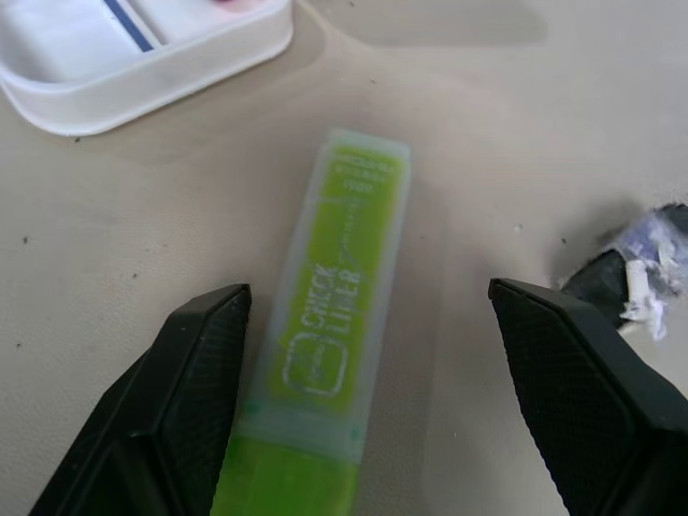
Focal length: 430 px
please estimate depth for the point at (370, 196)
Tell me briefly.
0.108 m from the camera.

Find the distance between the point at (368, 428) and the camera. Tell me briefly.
About 0.094 m from the camera.

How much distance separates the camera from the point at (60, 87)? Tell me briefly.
Looks like 0.108 m.

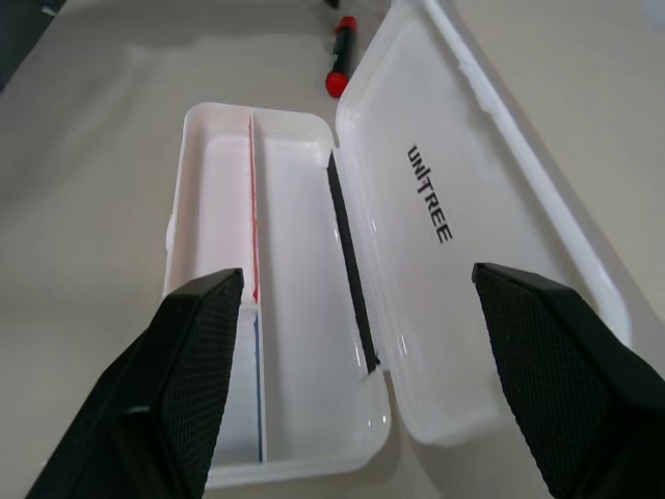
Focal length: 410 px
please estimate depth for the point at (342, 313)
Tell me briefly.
0.205 m from the camera.

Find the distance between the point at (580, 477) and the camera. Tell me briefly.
About 0.063 m from the camera.

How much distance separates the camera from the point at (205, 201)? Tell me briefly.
Looks like 0.219 m.

